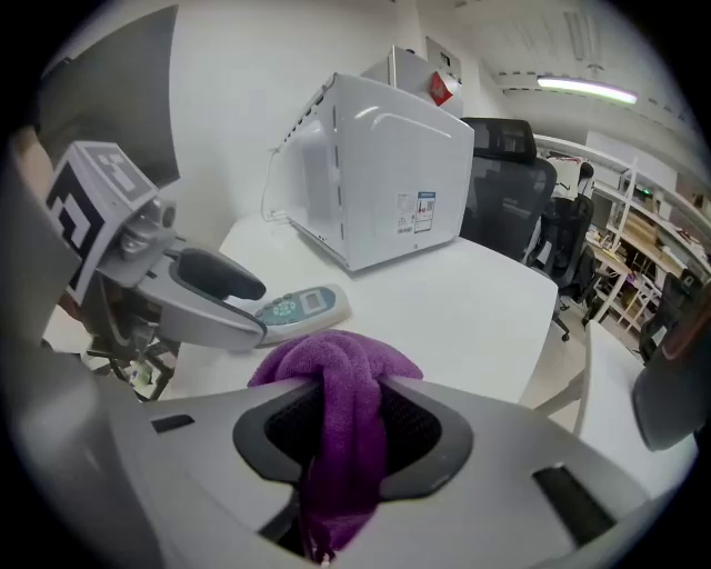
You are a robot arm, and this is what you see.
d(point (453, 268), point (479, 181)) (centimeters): 56.4
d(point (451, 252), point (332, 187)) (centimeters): 27.2
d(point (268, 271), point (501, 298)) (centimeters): 39.5
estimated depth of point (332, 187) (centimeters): 18.6
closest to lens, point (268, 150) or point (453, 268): point (453, 268)
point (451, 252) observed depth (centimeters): 32.2
